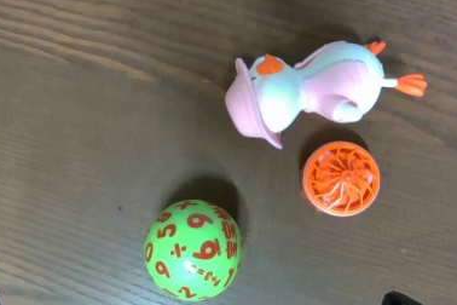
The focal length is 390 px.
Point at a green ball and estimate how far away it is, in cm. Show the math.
Position in the image: (194, 247)
Endpoints: (172, 294), (216, 205)
Apparent size = √((216 − 172)² + (294 − 205)²) = 99 px
True size ≈ 6.2 cm
Distance = focal length × true size ÷ apparent size = 390 × 6.2 ÷ 99 = 24.4 cm
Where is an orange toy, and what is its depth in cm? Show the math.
Position in the image: (341, 172)
Endpoints: (302, 179), (380, 179)
Apparent size = 380 − 302 = 78 px
True size ≈ 5.2 cm
Distance = focal length × true size ÷ apparent size = 390 × 5.2 ÷ 78 = 26.0 cm
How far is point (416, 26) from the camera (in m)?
0.298
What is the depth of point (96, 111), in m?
0.315
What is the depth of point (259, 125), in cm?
26.1
